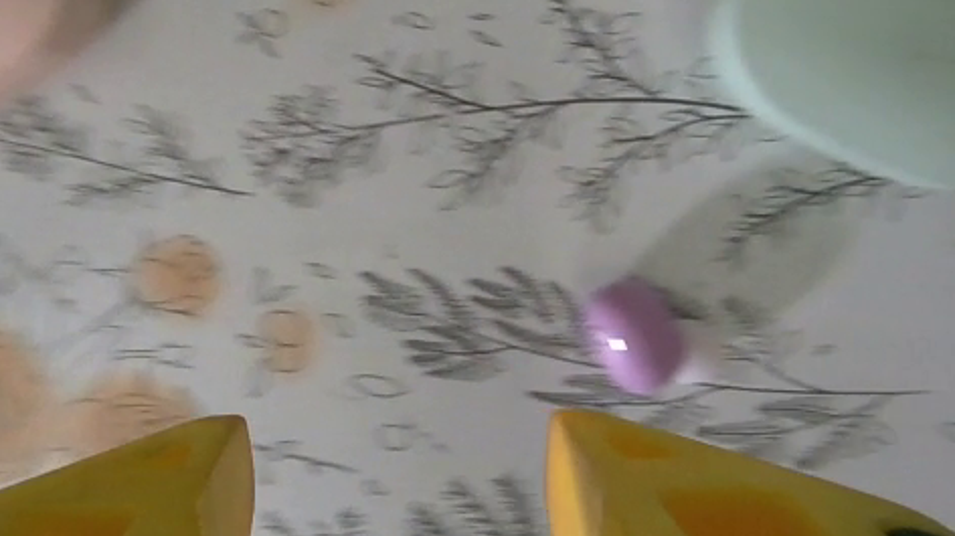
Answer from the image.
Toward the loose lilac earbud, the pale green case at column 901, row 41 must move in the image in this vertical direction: down.
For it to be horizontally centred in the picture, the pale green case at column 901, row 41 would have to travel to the left.
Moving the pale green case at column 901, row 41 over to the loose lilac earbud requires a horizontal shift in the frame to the left.
